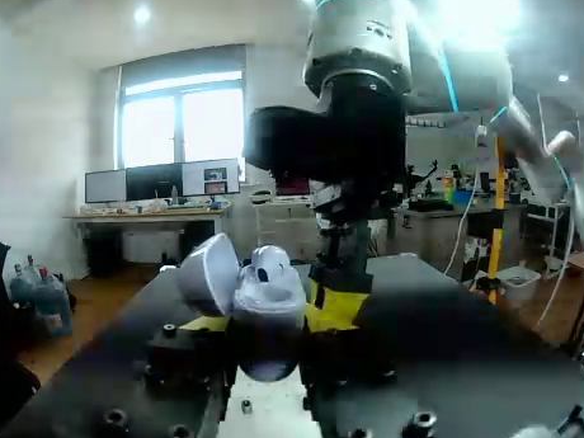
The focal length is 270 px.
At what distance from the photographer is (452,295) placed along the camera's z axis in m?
0.433

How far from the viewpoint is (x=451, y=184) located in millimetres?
1555

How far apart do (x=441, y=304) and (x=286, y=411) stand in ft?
1.103

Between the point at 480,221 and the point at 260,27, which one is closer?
the point at 480,221

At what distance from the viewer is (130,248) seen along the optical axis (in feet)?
8.922

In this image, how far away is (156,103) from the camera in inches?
106.48

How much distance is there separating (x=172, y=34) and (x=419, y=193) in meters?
2.983

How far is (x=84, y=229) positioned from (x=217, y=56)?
8.304 ft

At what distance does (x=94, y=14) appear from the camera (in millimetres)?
1336

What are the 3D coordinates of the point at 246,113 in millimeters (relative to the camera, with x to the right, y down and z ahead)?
(-479, -1149, 2728)

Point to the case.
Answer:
(265, 297)

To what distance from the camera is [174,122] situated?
9.048 feet

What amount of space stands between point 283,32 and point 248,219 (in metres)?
2.056

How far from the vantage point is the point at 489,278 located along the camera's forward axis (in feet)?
2.626

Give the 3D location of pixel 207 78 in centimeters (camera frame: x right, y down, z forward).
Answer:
(-95.2, -162.9, 267.0)

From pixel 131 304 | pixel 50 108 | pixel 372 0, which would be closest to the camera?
pixel 372 0

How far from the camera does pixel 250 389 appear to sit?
9.73 inches

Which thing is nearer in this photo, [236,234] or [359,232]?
[359,232]
